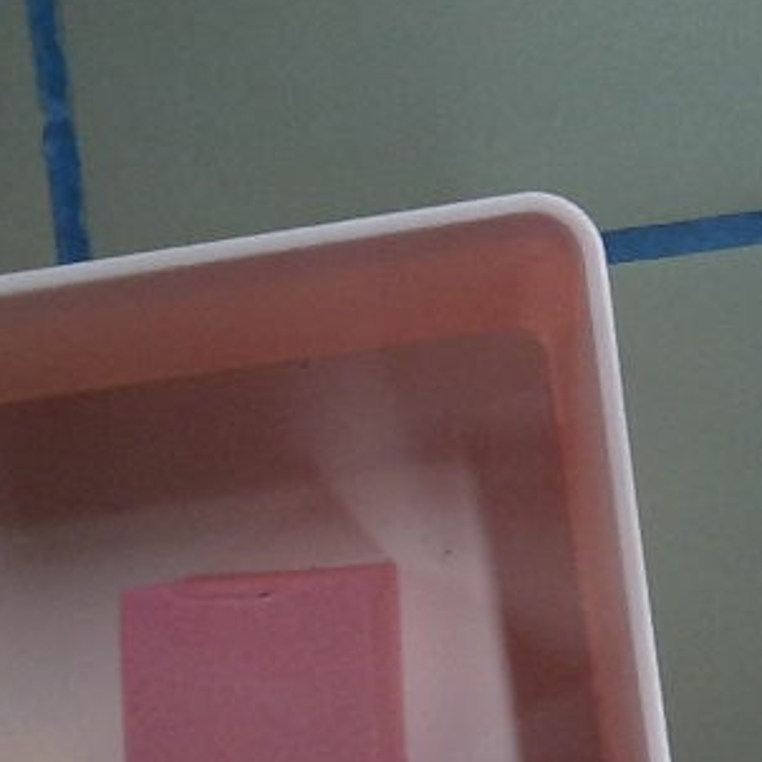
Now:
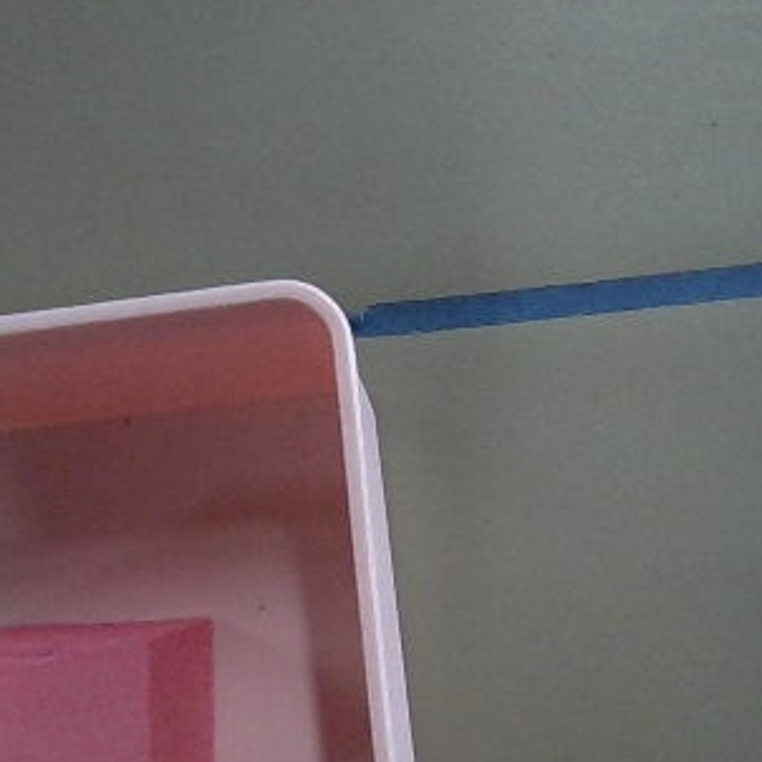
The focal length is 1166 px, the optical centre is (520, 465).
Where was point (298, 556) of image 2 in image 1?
[484, 498]
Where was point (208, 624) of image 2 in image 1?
[394, 569]
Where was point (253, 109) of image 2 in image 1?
[422, 40]
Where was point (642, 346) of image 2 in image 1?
out of view
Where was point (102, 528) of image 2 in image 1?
[282, 474]
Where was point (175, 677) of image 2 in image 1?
[381, 619]
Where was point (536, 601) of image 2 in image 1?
[728, 539]
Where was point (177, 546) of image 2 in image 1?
[360, 490]
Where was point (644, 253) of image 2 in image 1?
out of view
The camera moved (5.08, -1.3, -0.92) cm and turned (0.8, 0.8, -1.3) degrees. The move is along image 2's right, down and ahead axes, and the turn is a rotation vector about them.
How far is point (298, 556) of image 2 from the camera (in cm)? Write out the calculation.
Match in image 1: (484, 498)
Lens distortion: small
Corrected for the turn = (484, 498) rotated by (-0.8, -0.8, 1.3) degrees = (467, 513)
Shift in x = 467 − 298 = 169 px
Pixels from centre = 467 − 520 = -53 px
Depth = (focal length × move right − pixels from centre × move ahead) ÷ shift = (1166 × 5.08 − (-53) × (-0.92)) ÷ 169 = (5923.28 − 48.76) ÷ 169 = 5874.52 ÷ 169 = 34.8 cm
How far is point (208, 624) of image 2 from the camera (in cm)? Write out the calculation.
Match in image 1: (394, 569)
Lens distortion: small
Corrected for the turn = (394, 569) rotated by (-0.8, -0.8, 1.3) degrees = (375, 583)
Shift in x = 375 − 208 = 167 px
Pixels from centre = 375 − 520 = -145 px
Depth = (focal length × move right − pixels from centre × move ahead) ÷ shift = (1166 × 5.08 − (-145) × (-0.92)) ÷ 167 = (5923.28 − 133.4) ÷ 167 = 5789.88 ÷ 167 = 34.7 cm
